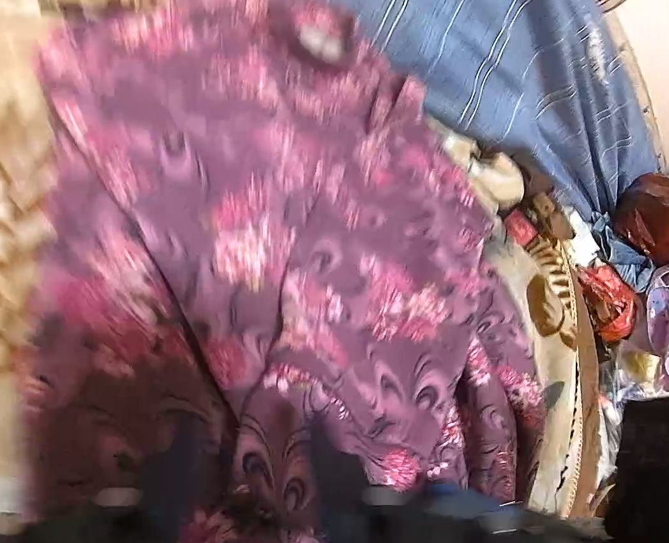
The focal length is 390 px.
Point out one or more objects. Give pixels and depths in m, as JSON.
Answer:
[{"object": "purple floral-print garment", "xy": [270, 261], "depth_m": 0.178}, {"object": "blue striped cloth", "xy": [428, 33], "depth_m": 0.400}]

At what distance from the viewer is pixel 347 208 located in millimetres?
246

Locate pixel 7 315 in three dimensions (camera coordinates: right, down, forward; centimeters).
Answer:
(-11.8, 1.3, 10.5)

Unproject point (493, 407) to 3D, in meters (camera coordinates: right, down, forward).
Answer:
(0.110, 0.085, 0.234)

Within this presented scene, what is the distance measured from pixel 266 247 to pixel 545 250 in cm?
52.1

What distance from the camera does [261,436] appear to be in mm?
134

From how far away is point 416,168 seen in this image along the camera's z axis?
0.32m

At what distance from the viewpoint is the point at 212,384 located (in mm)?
137

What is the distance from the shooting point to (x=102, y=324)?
4.79 inches

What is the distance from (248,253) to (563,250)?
1.914 feet

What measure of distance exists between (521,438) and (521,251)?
33.1cm

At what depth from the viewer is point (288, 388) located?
15.1 centimetres

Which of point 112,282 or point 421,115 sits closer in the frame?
point 112,282

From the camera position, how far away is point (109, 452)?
103 mm

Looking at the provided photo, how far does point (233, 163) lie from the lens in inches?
7.46

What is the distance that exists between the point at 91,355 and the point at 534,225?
58.9 centimetres

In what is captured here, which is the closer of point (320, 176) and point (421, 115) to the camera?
point (320, 176)
